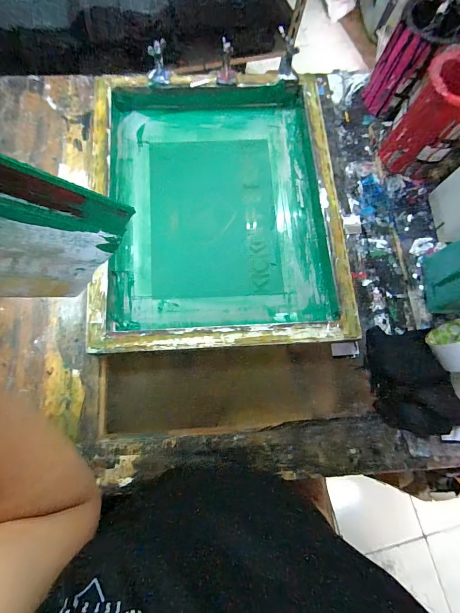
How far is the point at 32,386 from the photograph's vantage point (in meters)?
0.454

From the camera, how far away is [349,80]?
0.668 metres

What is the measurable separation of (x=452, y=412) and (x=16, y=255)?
22.66 inches

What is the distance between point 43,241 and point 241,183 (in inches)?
16.61

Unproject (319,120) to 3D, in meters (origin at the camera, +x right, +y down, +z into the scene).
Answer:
(0.158, -0.332, 0.578)

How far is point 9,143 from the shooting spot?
58.0cm

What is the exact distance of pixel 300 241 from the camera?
1.811 ft

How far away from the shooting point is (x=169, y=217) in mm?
546

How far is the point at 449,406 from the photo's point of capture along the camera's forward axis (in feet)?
1.549

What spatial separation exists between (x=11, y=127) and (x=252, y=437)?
27.93 inches

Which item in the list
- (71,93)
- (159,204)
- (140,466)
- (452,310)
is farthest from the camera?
(71,93)

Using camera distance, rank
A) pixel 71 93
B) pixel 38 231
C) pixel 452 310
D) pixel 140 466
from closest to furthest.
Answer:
pixel 38 231 → pixel 140 466 → pixel 452 310 → pixel 71 93

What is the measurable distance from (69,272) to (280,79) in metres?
0.544

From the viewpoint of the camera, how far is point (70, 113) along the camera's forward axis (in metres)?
0.603

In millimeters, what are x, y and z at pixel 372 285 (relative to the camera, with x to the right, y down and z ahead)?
(238, -34, 539)

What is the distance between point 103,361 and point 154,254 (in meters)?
0.191

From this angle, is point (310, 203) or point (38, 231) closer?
point (38, 231)

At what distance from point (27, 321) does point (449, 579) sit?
152.3 cm

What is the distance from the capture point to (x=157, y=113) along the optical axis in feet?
1.951

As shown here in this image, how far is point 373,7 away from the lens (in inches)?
72.96

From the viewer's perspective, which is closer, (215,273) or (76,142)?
(215,273)

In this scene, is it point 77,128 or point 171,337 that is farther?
point 77,128

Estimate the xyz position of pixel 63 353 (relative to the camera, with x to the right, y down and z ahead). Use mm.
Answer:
(-255, 72, 470)
